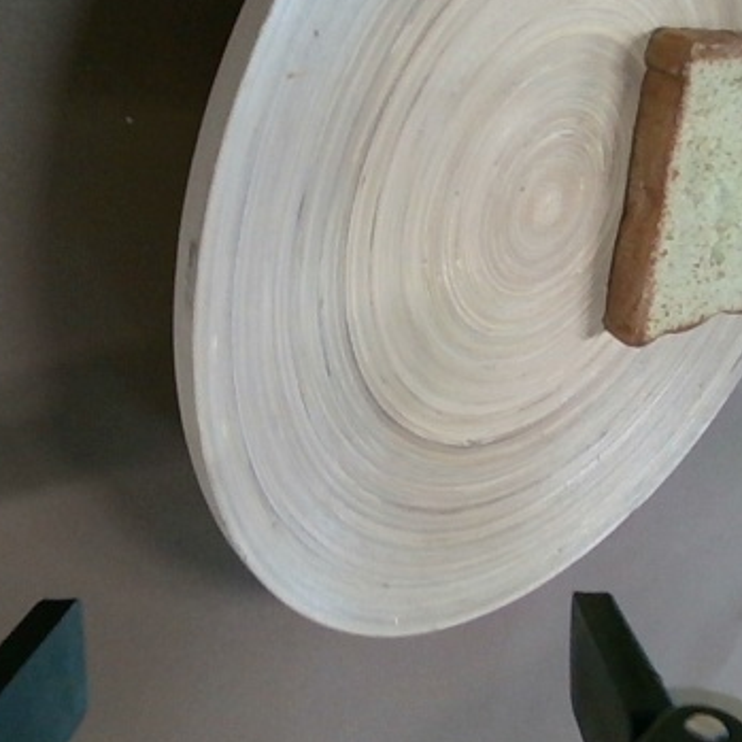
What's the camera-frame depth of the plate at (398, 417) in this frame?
26.2cm

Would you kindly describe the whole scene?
A round, whitish dish with a pattern of concentric rings rests on a grey-brown surface, with a brown-crusted slice of bread on its right side. Parts of what looks like a gripper, dark with a blue-green face on the left, show at the two bottom corners.

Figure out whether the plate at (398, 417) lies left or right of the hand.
right

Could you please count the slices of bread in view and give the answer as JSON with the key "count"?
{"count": 1}

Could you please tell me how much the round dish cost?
I'm afraid I can't tell the dish's price from a photo.

